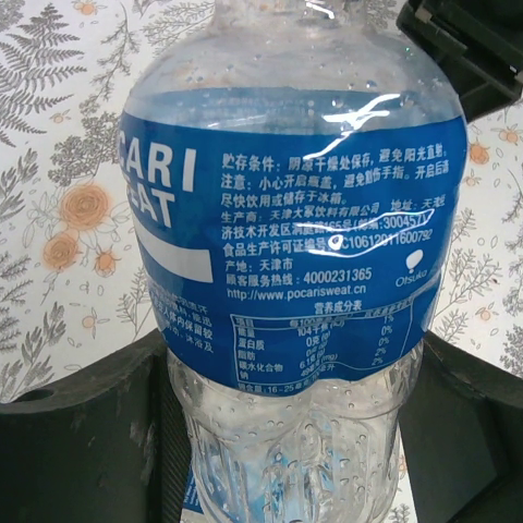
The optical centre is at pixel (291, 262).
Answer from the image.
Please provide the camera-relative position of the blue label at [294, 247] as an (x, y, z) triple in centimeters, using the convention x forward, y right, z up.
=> [6.4, 0.0, 0.2]
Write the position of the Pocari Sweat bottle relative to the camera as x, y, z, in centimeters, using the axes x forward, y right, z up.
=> [5.9, 0.0, 1.7]
